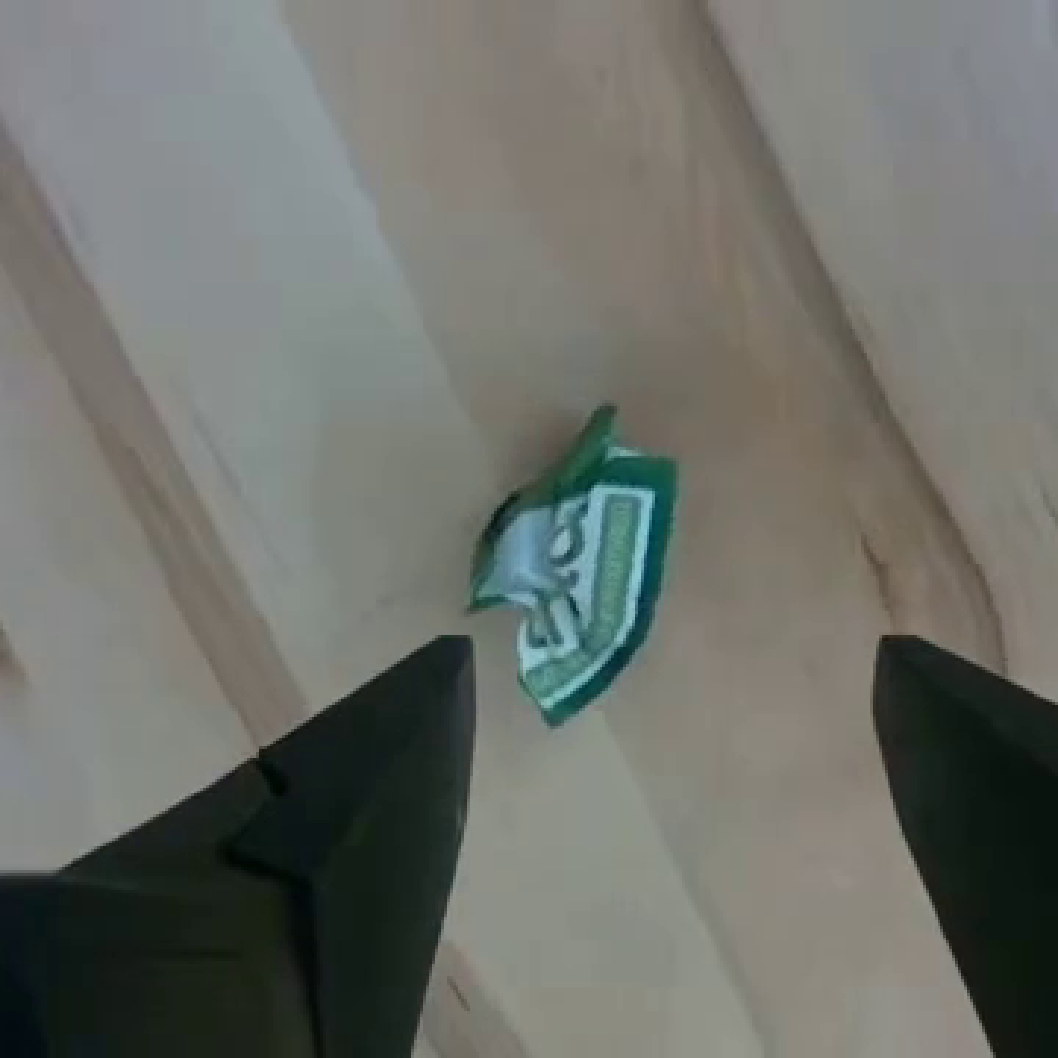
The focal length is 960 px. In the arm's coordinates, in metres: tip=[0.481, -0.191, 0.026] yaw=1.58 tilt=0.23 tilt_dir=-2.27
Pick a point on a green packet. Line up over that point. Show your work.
Green packet: at (574, 542)
Spot straight below the gripper: (714, 613)
Gap right in the image: about -0.018 m
Gap up in the image: about 0.013 m
Image right, in the arm's axes = (cos(yaw), sin(yaw)) = (cos(1.58), sin(1.58)) = (-0.009, 1.000)
Image up, in the arm's axes = (-sin(yaw), cos(yaw)) = (-1.000, -0.009)
Move = gap right * image right + gap up * image up = -0.018 * (-0.009, 1.000) + 0.013 * (-1.000, -0.009) = (-0.013, -0.018) m
Target = tip + move = (0.481, -0.191) + (-0.013, -0.018) = (0.468, -0.209) m
Length of the move = sqrt((-0.013)^2 + (-0.018)^2) = 0.022 m
Lined up already (within 0.02 m)? 0.022 >= 0.02, so no
